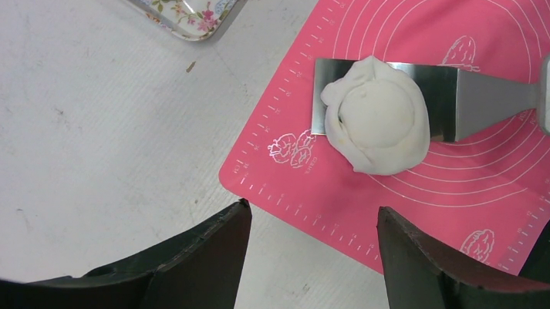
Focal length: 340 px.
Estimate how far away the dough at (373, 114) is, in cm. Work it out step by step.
Actual size ≈ 9.9 cm
Opposite edges: (343, 77), (414, 165)
Size in pixels = √((414 − 343)² + (165 − 77)²) = 113 px
Depth = focal length × actual size ÷ size in pixels = 340 × 9.9 ÷ 113 = 29.8 cm
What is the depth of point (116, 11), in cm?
29.8
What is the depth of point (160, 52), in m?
0.30
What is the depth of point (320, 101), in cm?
30.8
